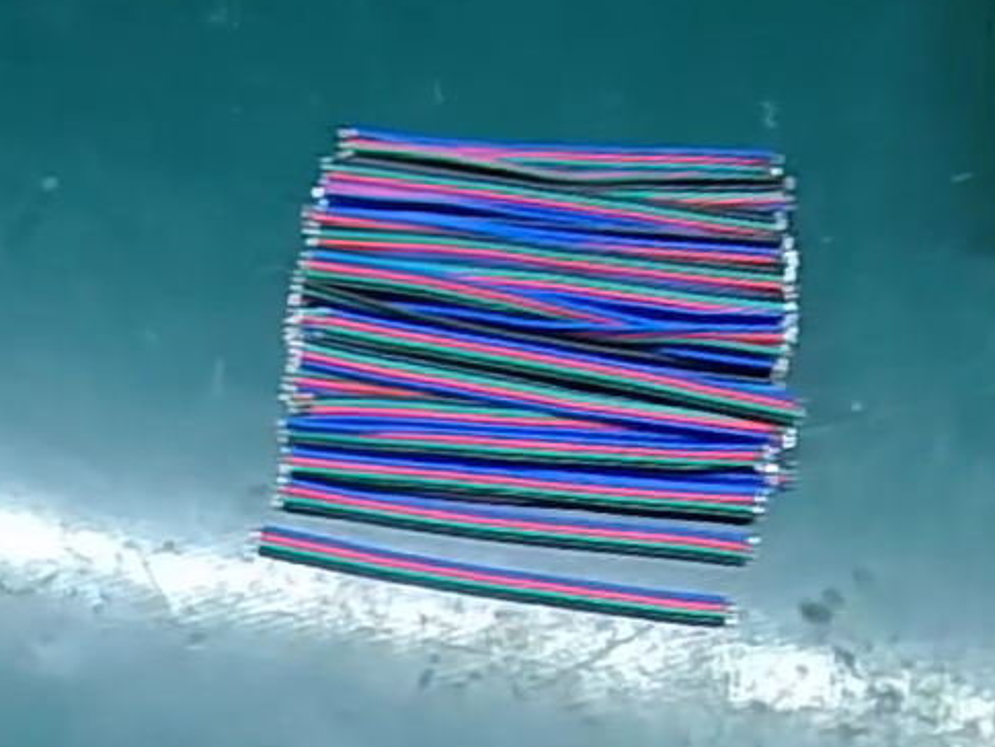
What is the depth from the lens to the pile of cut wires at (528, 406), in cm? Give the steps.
Edges: (279, 402), (800, 406)
True span across the view ≈ 10.8 cm
Span in pixels = √((800 − 279)² + (406 − 402)²) = 521 px
Focal length ≈ 1320 px
Distance from the camera = focal length × true span / span in pixels = 1320 × 10.8 / 521 = 27.4 cm
